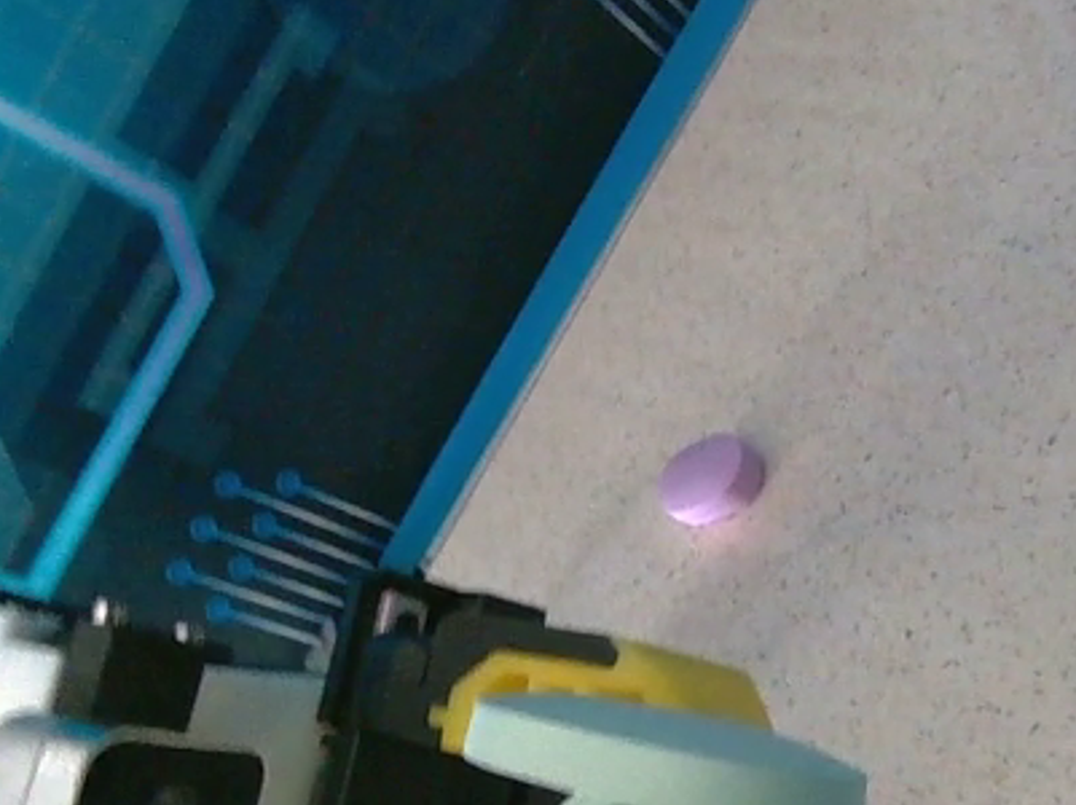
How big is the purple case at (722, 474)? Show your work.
Actual span: about 6.1 cm
Opposite edges: (663, 504), (764, 454)
Span in the image = sqrt((764 - 663)^2 + (504 - 454)^2) = 113 px
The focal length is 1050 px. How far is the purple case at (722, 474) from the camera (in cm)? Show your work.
Distance = focal length * actual span / span in the image = 1050 * 6.1 / 113 = 56.7 cm
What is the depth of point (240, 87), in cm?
67.4
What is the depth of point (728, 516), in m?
0.573
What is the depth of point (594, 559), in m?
0.640
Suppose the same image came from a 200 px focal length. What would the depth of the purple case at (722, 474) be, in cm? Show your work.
Distance = focal length * actual span / span in the image = 200 * 6.1 / 113 = 10.8 cm
